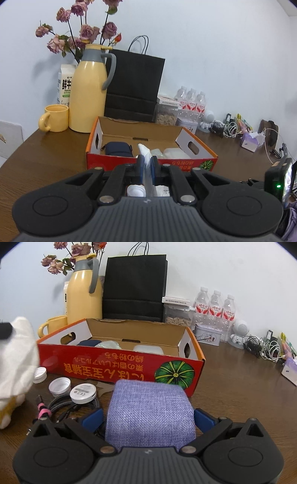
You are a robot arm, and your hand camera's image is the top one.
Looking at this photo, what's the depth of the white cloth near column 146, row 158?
About 13.1 centimeters.
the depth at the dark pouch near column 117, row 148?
About 37.0 centimeters.
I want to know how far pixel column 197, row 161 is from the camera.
About 31.4 centimeters.
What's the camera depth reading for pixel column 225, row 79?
About 77.4 centimeters.
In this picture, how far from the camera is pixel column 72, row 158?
About 31.9 centimeters.
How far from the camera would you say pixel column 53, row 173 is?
About 24.8 centimeters.
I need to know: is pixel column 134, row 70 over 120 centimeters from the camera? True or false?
False.
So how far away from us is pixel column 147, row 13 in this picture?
About 56.2 centimeters.
